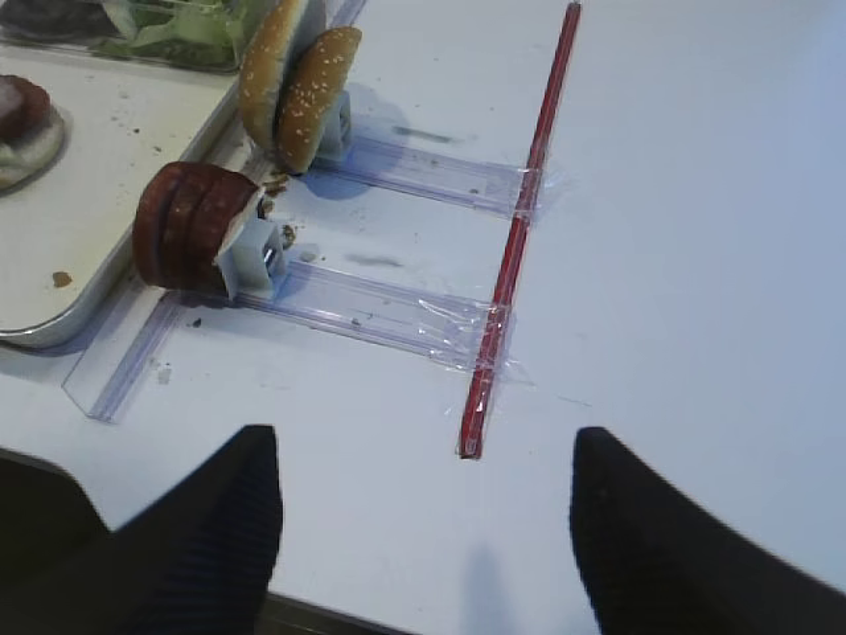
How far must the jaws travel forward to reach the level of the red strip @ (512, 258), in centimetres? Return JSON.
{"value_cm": 25.0}
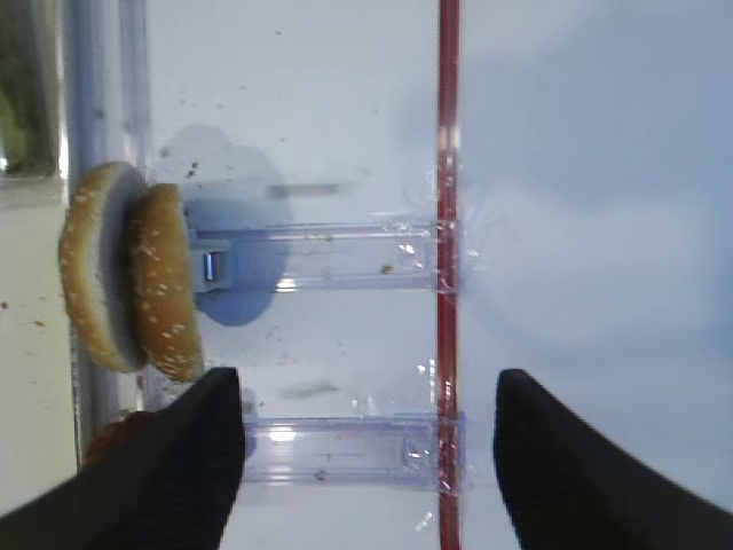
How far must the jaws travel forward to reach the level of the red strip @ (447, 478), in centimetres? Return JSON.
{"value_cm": 14.0}
